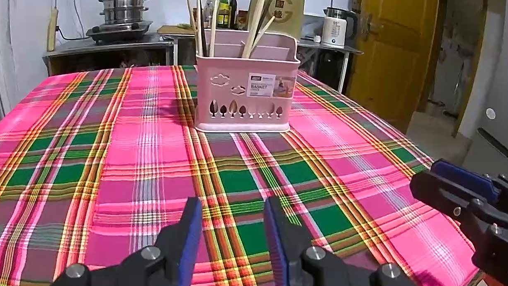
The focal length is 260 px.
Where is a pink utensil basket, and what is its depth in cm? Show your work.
Location: (243, 95)
Endpoints: (198, 80), (295, 83)
Apparent span = sqrt((295 - 198)**2 + (83 - 80)**2) = 97 px
Physical span ~ 13.9 cm
Distance = focal length * physical span / apparent span = 260 * 13.9 / 97 = 37.3 cm
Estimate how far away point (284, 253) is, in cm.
7.9
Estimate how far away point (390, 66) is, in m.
1.549
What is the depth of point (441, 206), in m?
0.107
